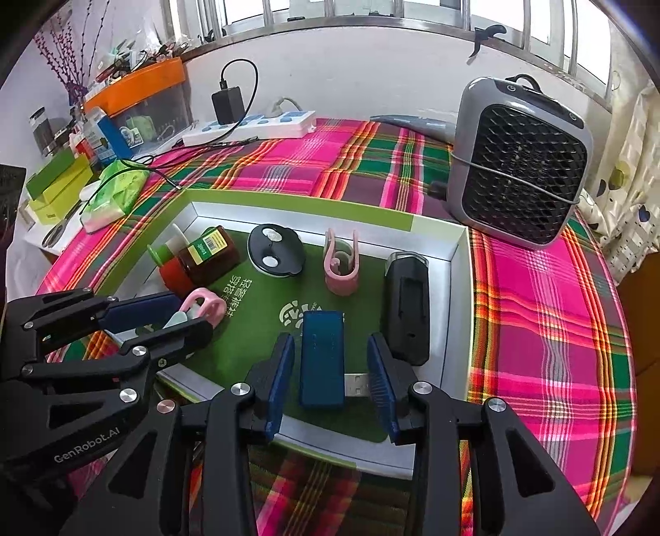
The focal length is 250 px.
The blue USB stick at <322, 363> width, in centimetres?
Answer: 2.1 centimetres
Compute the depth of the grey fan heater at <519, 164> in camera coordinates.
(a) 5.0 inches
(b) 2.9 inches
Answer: a
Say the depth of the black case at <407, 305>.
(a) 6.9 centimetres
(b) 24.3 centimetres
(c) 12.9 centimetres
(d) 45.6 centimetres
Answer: c
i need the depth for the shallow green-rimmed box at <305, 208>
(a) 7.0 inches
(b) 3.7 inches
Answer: a
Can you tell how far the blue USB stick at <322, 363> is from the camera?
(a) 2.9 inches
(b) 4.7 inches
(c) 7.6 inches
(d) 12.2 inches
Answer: b
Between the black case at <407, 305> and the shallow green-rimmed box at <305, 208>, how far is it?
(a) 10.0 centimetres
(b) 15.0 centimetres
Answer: a
